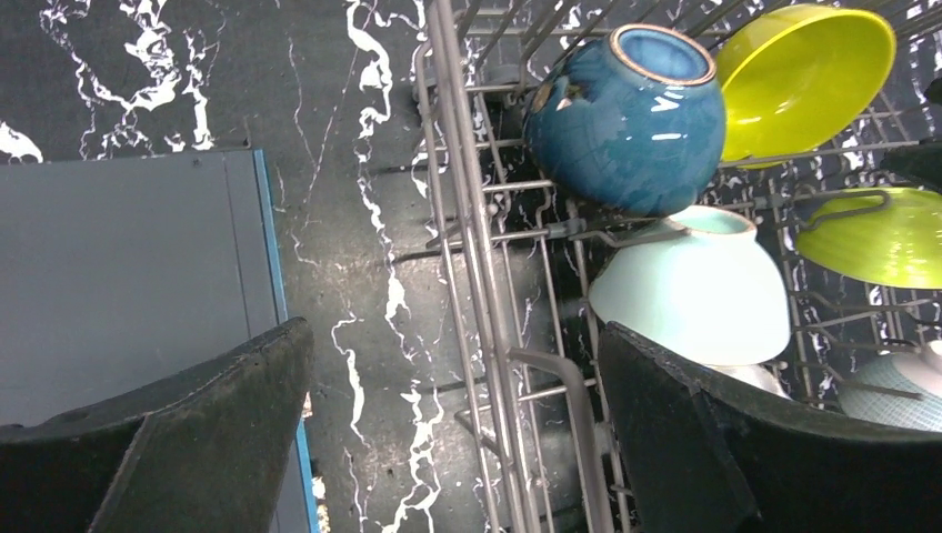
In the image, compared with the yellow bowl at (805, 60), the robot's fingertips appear lower.
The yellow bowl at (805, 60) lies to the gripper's right.
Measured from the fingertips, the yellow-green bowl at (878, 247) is 31.9 cm away.
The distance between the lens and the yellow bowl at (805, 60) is 32.1 cm.
